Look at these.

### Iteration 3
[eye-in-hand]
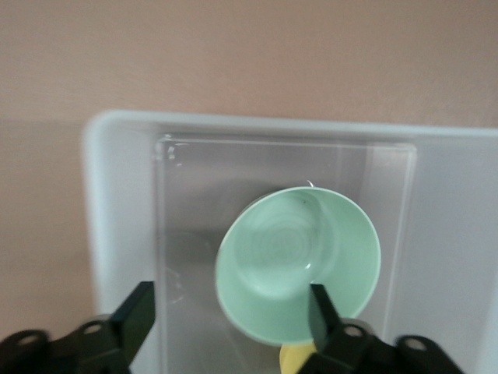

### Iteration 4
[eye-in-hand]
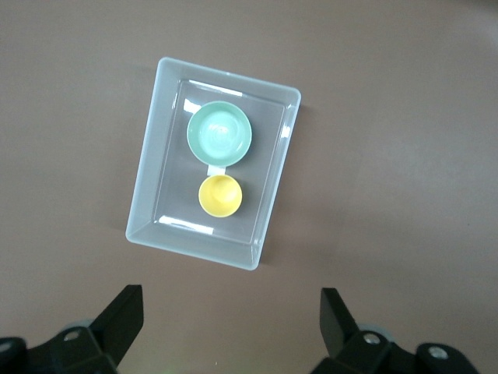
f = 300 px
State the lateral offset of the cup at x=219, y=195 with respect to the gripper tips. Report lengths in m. 0.051 m left
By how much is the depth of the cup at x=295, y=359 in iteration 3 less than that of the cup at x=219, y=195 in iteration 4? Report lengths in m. 0.334 m
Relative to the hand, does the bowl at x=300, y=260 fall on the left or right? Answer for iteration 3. Right
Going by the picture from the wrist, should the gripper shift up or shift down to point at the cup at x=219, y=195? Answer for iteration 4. Up
